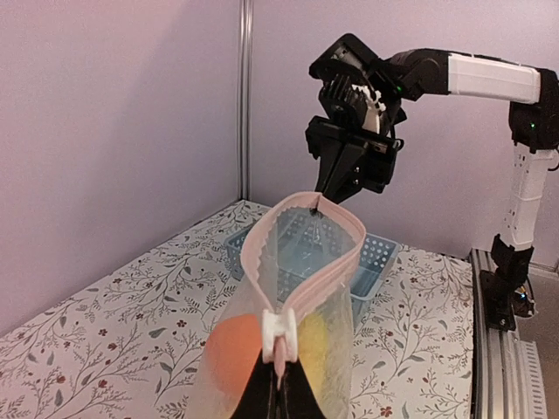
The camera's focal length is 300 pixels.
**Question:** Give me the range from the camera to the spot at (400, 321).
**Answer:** Around 18.8 in

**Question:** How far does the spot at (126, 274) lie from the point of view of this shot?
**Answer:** Around 22.4 in

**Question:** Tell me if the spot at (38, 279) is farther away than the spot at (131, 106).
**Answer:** No

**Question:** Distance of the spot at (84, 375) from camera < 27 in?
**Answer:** Yes

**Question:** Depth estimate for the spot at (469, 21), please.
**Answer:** Around 20.1 in

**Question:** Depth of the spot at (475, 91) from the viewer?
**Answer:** Around 12.3 in

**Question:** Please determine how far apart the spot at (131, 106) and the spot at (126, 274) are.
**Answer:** Around 14.0 in

